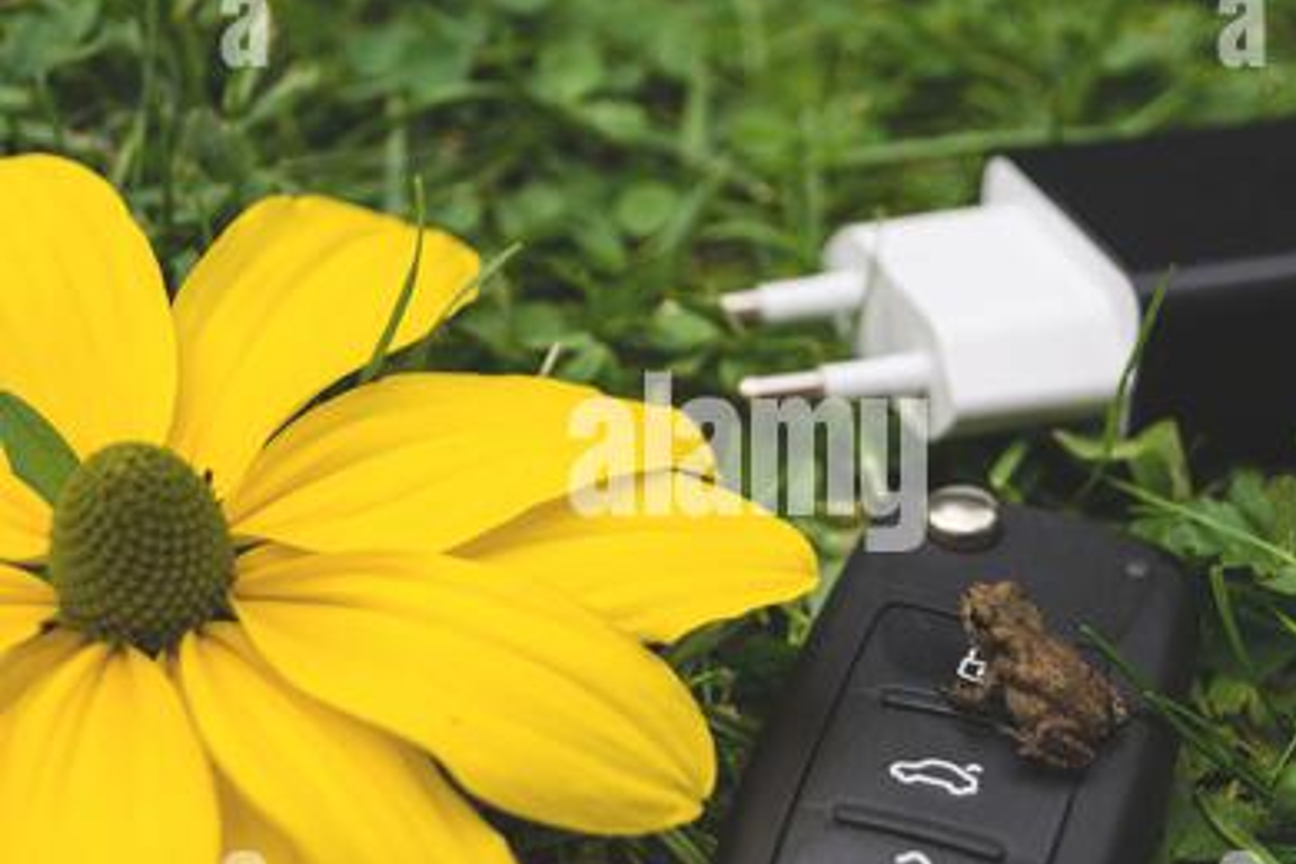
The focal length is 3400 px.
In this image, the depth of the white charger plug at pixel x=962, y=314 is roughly 337 millimetres.
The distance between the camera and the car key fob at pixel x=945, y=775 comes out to 289 millimetres.
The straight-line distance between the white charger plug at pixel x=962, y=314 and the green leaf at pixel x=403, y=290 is 60 millimetres.
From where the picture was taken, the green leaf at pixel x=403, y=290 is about 309 millimetres away.
